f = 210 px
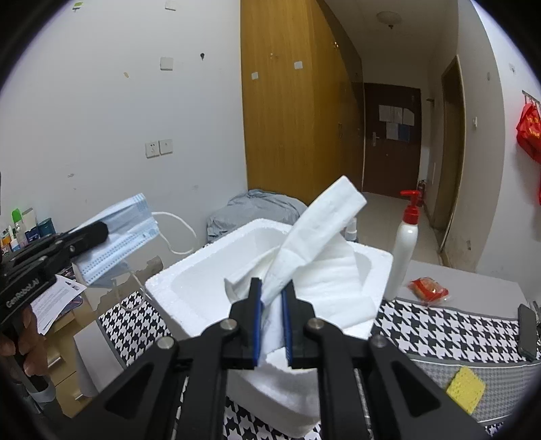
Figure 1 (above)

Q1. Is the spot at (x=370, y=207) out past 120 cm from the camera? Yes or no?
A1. yes

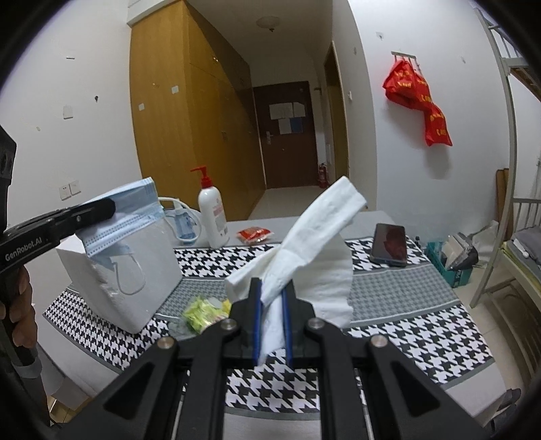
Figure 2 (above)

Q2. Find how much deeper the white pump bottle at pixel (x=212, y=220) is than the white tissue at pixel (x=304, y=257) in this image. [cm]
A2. about 34.3 cm

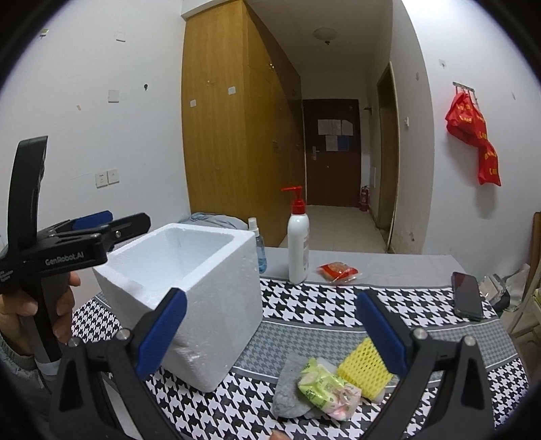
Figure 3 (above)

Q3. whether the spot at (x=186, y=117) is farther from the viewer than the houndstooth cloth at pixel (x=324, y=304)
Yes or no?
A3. yes

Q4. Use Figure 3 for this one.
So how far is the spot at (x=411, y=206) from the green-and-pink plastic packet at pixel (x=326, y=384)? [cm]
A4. about 165.5 cm

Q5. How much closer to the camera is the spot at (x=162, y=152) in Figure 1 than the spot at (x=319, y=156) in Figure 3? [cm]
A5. 260.8 cm

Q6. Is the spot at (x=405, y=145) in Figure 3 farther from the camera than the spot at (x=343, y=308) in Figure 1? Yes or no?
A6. yes

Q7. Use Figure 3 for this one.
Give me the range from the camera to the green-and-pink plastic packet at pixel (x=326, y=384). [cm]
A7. about 17.1 cm

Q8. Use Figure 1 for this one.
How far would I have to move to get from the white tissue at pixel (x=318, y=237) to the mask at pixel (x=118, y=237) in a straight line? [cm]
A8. about 16.7 cm

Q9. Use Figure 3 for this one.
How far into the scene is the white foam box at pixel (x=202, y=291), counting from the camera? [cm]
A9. about 18.4 cm

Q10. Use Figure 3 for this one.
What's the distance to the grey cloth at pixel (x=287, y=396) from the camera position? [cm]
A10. about 16.7 cm

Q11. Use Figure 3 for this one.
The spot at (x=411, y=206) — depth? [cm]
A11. about 138.2 cm

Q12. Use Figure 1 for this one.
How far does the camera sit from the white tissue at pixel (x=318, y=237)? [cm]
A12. about 13.1 cm

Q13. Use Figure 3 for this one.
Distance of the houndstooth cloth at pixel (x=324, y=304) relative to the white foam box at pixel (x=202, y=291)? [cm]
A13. about 25.5 cm

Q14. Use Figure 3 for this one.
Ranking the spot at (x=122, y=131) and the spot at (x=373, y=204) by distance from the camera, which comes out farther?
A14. the spot at (x=373, y=204)

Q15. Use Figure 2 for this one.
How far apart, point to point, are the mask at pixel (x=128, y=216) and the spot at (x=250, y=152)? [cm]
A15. about 312.7 cm

